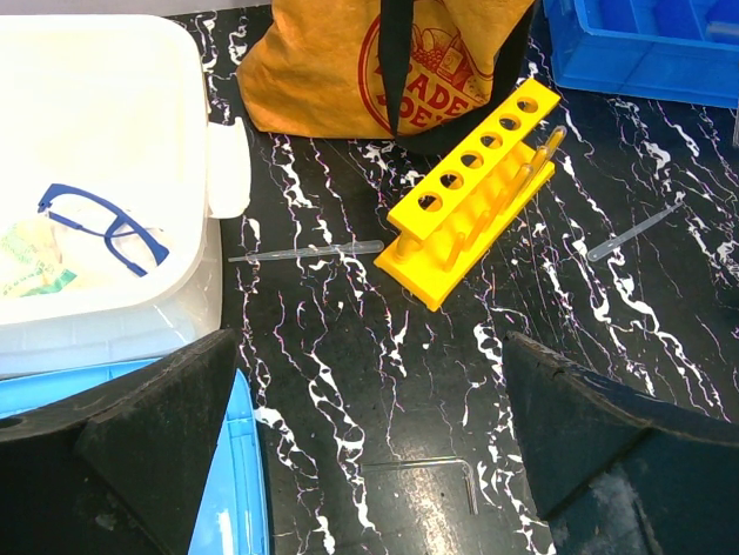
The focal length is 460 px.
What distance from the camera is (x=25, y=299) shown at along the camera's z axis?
243 millimetres

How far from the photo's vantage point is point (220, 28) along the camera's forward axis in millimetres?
589

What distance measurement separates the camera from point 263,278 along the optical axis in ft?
1.477

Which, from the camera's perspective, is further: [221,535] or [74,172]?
[74,172]

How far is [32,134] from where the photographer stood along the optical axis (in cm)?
39.9

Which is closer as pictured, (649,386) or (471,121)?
(649,386)

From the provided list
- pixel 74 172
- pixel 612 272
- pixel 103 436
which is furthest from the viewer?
pixel 612 272

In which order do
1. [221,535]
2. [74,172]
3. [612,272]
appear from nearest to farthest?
[221,535] < [74,172] < [612,272]

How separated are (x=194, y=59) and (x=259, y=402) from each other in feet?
0.907

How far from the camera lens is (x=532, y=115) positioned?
1.462 feet

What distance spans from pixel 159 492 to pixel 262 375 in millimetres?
322

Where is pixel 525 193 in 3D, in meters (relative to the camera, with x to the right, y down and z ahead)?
(0.172, -0.092, 0.503)

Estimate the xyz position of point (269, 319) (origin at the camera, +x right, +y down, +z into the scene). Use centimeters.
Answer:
(-9.4, 4.0, 43.3)

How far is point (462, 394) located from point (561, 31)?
1.587 ft

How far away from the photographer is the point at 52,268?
0.396 metres

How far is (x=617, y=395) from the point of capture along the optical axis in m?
0.091

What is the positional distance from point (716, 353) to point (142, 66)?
59.0cm

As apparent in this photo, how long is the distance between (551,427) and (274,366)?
1.104 ft

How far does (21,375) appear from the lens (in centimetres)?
38.7

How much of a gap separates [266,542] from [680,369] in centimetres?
41.5

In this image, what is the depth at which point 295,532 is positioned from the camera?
1.187 ft

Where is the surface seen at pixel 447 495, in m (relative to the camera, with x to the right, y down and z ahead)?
(0.065, 0.184, 0.382)

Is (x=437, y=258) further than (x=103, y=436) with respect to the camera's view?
Yes
